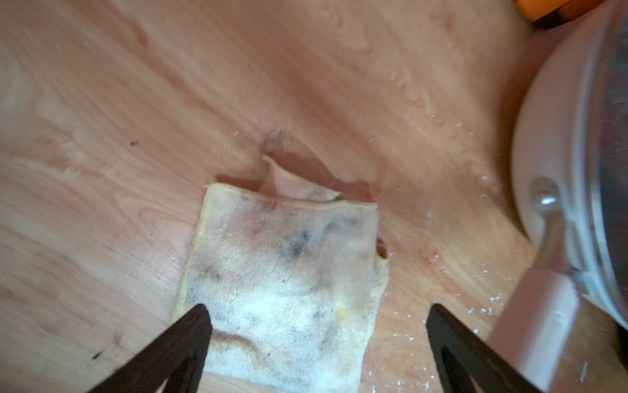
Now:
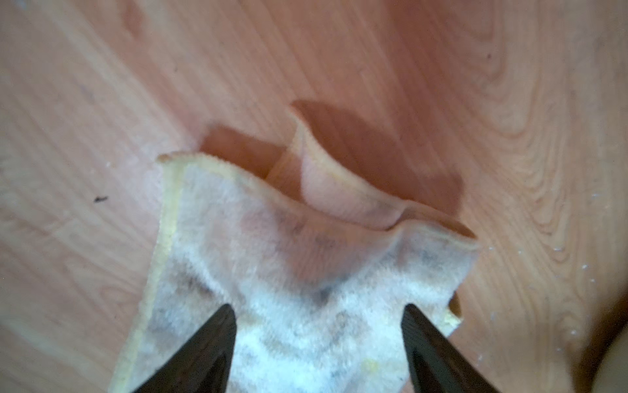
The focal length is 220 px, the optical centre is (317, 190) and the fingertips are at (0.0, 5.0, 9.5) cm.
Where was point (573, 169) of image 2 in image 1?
[411, 64]
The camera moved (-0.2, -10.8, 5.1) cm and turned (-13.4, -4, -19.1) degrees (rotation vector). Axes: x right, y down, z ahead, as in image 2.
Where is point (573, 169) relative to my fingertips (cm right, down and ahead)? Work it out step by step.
In image 1: (411, 64)
Lens distortion: small, but non-square pixels can throw off triangulation
Estimated depth ≈ 12.4 cm
Right of the camera = (x - centre x) * depth / focal length = (573 - 317) * 12.4 / 220 = 14.4 cm
Down from the camera = (y - centre y) * depth / focal length = (169 - 190) * 12.4 / 220 = -1.2 cm
Offset = (right, down, depth) - fingertips = (14.4, -1.2, 12.4) - (0.0, 5.0, 9.5) = (14.4, -6.2, 2.9) cm
Between the fingers? no
